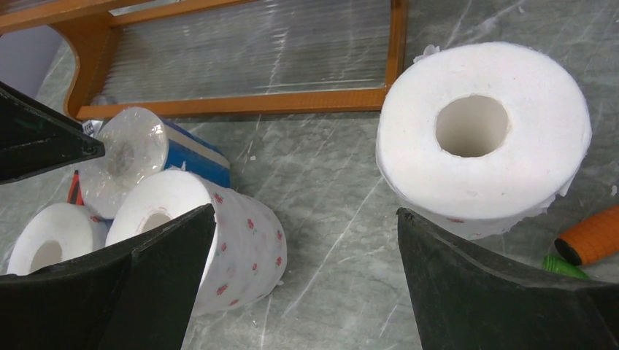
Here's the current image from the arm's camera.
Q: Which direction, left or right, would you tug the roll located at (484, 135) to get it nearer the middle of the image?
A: Left.
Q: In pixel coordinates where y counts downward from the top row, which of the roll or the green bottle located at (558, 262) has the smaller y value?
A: The roll.
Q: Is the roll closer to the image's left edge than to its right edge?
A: No.
